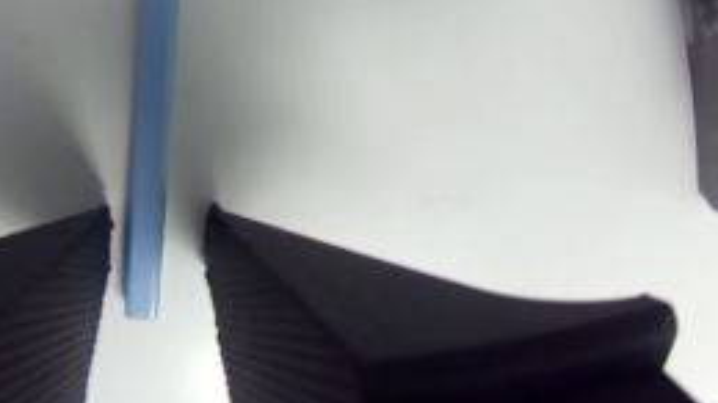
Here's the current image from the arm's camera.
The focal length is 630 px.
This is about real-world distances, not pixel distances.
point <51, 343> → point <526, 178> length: 90 millimetres
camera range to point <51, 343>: 69 millimetres
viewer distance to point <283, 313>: 68 millimetres
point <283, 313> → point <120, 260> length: 48 millimetres
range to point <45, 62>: 89 millimetres
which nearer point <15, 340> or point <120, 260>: point <15, 340>
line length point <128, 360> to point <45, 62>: 57 millimetres
